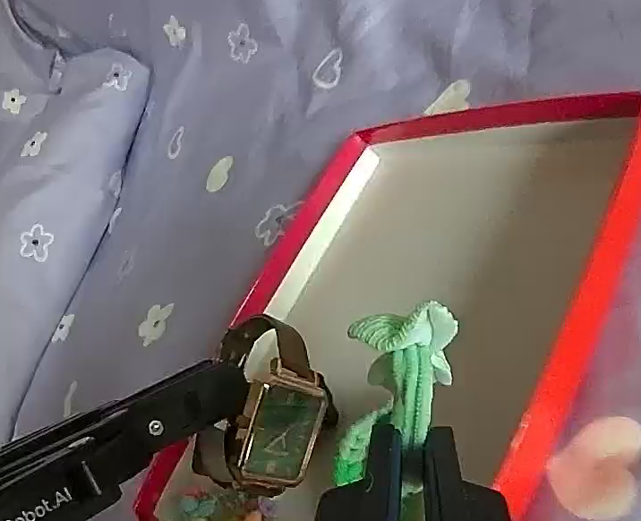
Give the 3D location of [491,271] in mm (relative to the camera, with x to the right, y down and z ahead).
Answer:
(79, 5, 247)

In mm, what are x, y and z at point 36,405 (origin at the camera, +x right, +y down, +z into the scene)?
(-326, 155, 548)

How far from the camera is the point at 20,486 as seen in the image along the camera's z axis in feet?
0.389

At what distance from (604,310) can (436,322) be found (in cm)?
9.0

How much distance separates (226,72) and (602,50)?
416mm

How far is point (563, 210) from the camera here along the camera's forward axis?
0.766 feet

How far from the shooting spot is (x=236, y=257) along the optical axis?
41.7 cm

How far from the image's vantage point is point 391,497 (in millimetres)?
94

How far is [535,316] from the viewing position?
21.4 centimetres

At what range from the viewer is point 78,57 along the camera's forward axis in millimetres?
745

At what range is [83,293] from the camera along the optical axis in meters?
0.634

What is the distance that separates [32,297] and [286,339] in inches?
21.44

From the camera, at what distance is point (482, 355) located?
22.3cm

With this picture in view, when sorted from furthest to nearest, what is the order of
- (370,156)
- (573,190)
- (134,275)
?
(134,275) > (370,156) > (573,190)

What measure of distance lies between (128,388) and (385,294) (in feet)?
0.823

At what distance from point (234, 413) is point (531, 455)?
101mm

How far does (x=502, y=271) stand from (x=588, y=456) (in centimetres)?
10.1

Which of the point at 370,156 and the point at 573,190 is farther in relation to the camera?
the point at 370,156

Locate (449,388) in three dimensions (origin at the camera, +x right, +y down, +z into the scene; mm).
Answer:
(55, 54, 226)

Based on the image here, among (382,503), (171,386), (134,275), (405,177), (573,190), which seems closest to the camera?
(382,503)

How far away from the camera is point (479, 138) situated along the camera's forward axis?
0.300m

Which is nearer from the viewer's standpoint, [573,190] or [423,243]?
[573,190]

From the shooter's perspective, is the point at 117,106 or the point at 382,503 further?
the point at 117,106
